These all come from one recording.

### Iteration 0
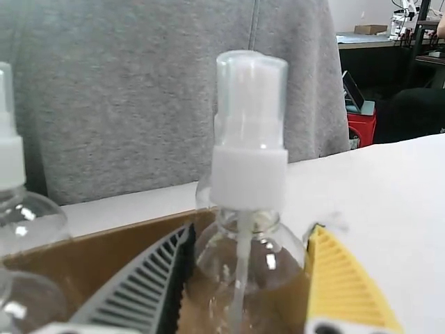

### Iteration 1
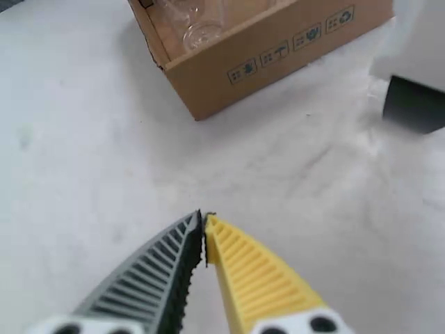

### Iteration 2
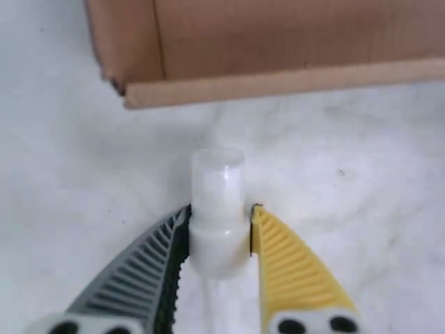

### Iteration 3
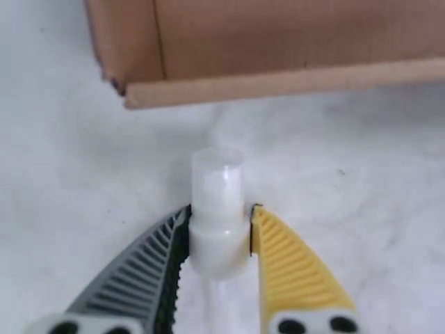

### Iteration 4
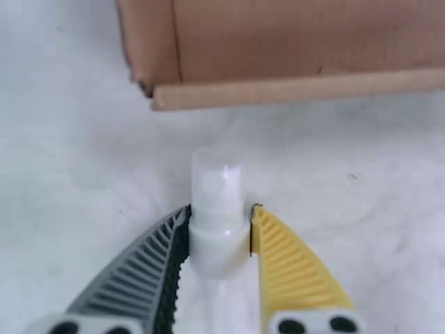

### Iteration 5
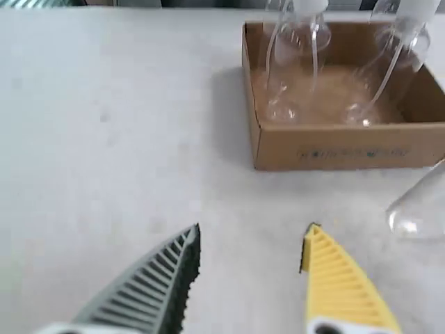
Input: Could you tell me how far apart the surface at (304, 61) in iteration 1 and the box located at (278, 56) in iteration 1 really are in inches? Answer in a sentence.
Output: In the real scene, the surface at (304, 61) in iteration 1 and the box located at (278, 56) in iteration 1 are separated by 0.9 inches, point to point.
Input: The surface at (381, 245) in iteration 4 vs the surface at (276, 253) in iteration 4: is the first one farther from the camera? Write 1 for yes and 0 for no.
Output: 1
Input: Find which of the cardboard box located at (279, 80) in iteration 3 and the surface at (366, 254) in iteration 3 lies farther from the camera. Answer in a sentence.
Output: Of the cardboard box located at (279, 80) in iteration 3 and the surface at (366, 254) in iteration 3, the one with the larger depth is the surface at (366, 254) in iteration 3.
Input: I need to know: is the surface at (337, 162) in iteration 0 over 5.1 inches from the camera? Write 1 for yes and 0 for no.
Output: 1
